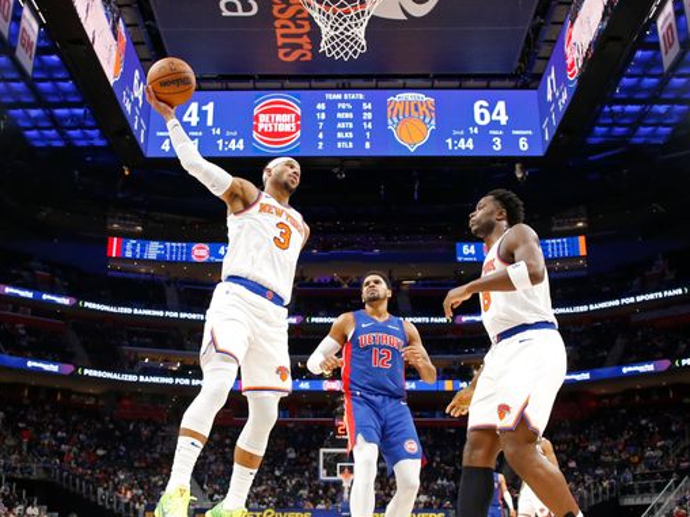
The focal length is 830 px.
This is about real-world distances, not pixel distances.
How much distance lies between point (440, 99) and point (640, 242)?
20.8 meters

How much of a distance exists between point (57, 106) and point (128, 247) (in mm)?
12111

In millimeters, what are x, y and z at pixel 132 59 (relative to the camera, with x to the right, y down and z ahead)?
(-4652, -4375, 18306)

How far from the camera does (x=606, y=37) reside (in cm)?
1690

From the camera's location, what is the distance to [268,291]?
529cm

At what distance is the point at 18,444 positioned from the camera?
105ft

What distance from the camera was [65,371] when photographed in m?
33.4

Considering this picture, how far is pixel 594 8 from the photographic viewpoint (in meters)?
15.6

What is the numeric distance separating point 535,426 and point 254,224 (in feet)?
7.01

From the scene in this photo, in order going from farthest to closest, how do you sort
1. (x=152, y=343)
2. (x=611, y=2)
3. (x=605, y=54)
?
(x=152, y=343), (x=605, y=54), (x=611, y=2)

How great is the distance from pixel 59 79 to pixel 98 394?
19336 mm

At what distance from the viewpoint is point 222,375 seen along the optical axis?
496 centimetres

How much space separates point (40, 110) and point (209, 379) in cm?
2228

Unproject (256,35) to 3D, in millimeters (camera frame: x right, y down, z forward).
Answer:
(-1988, -4985, 18624)

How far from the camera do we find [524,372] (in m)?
4.63

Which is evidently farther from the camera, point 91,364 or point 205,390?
point 91,364

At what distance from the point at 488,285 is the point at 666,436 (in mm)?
32301

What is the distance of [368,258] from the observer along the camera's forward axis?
37925 millimetres

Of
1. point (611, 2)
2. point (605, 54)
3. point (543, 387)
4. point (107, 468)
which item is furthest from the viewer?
point (107, 468)

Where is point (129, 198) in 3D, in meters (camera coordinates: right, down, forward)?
(-9.31, -2.59, 36.24)

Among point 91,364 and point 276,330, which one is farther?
point 91,364

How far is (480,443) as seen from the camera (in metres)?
4.83
